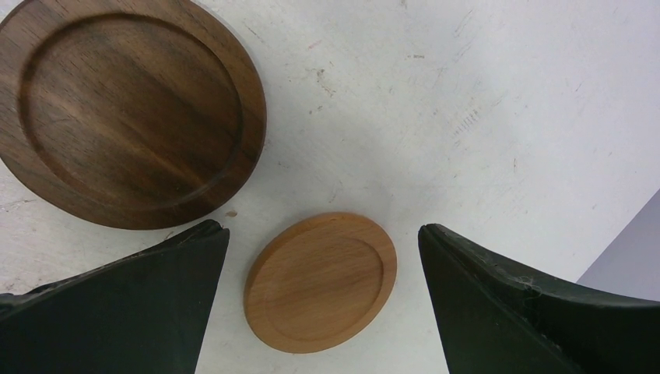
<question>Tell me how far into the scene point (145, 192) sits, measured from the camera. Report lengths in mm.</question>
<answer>The depth is 132 millimetres.</answer>
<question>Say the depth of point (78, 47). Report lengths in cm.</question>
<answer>About 10.6 centimetres from the camera.</answer>
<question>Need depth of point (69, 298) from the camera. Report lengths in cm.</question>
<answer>That's 6.3 centimetres.</answer>
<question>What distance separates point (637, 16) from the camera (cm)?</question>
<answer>Depth: 20.6 centimetres.</answer>
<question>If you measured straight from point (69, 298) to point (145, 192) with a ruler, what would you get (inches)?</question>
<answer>About 3.0 inches, straight-line.</answer>
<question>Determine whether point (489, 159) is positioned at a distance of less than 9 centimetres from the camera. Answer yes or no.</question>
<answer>no</answer>
